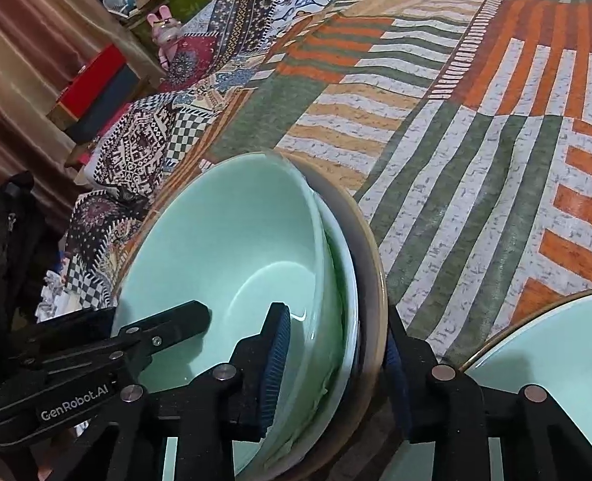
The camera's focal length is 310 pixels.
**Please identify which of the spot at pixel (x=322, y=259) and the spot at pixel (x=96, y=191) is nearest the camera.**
the spot at pixel (x=322, y=259)

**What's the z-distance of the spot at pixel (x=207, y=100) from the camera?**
54.5 cm

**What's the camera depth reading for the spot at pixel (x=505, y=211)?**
12.0 cm

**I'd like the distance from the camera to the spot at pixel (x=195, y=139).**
51.2 cm

